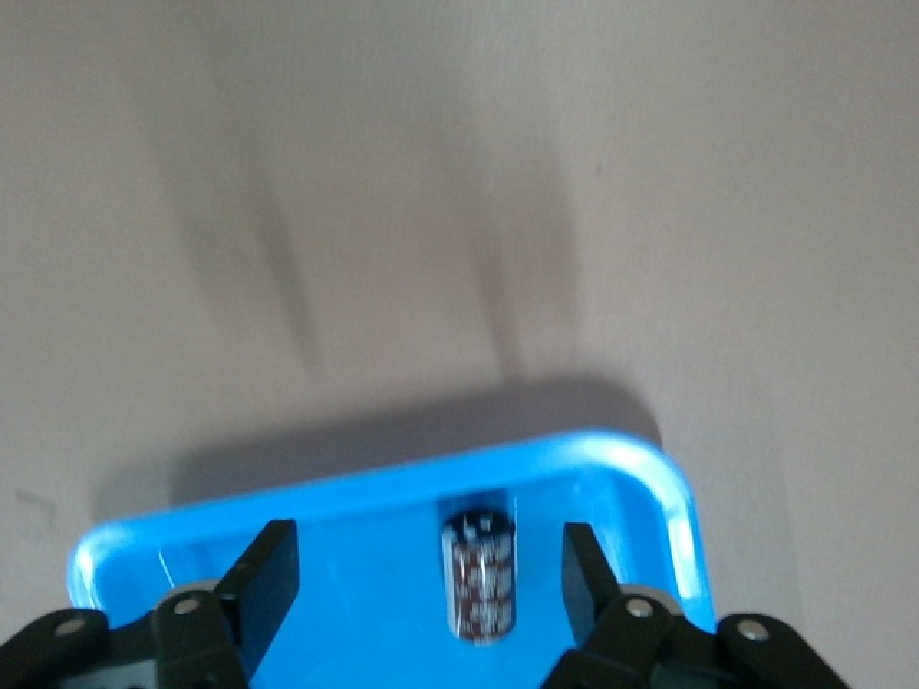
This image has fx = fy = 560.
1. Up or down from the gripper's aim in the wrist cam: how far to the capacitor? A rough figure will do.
down by 3 cm
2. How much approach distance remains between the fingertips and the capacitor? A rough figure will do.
approximately 5 cm
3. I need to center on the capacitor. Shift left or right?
right
